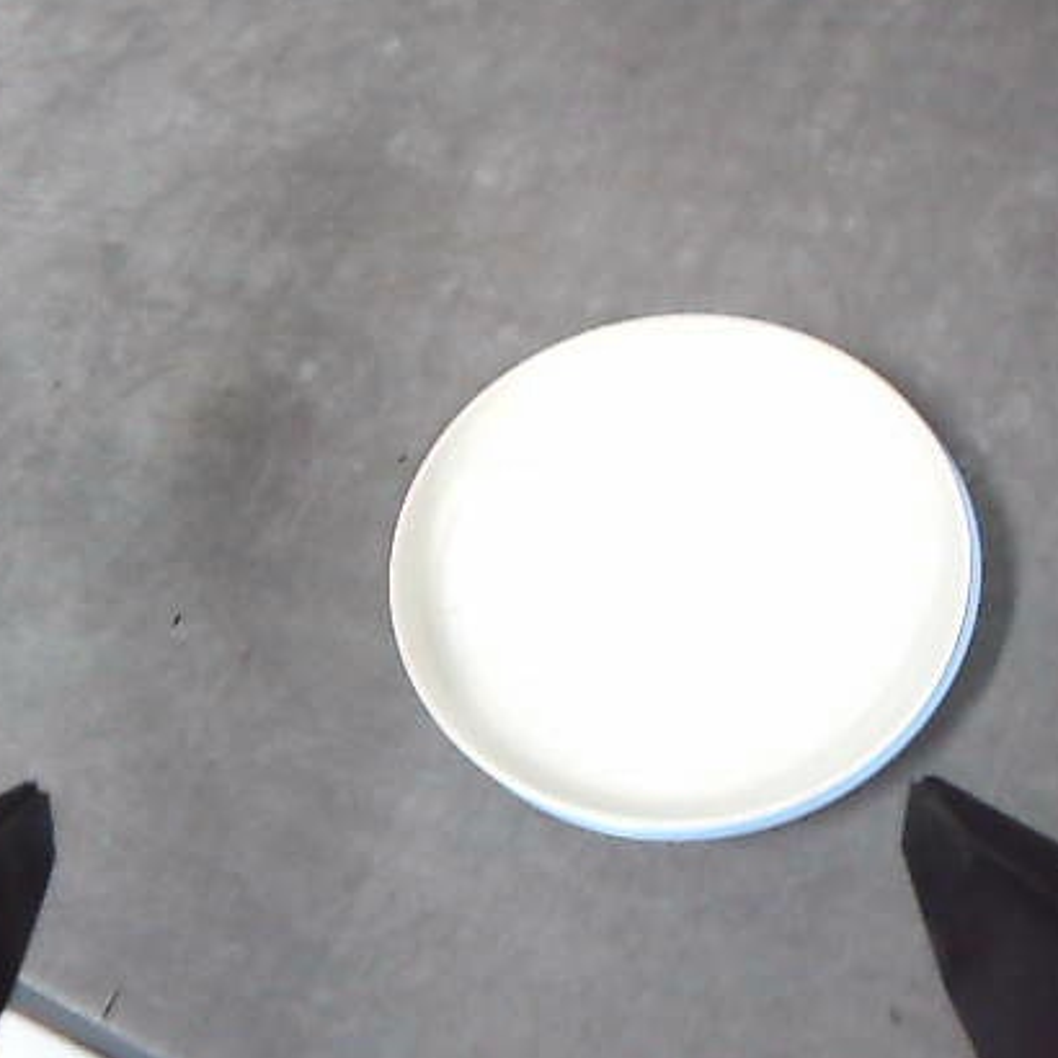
Input: What's the range from the camera to the white plate? I need it in centimetres.
Output: 43.6cm.
Input: Any idea how wide the white plate is? I need it in centimetres.
Output: 20.0cm.
